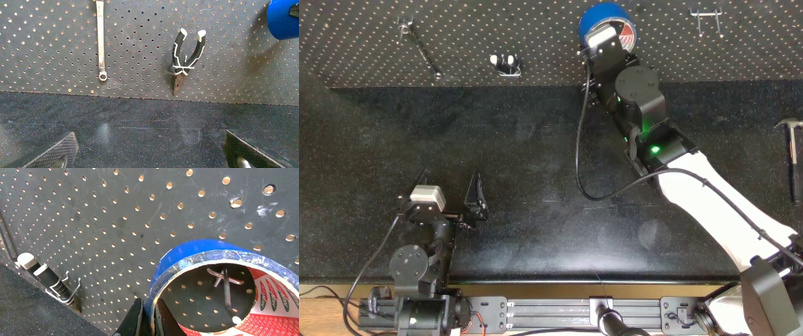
To reach the wrench located at 100,40, how far do I go left or right, up or down, forward or back? Round it.
Left 11cm, then up 2cm, then forward 25cm.
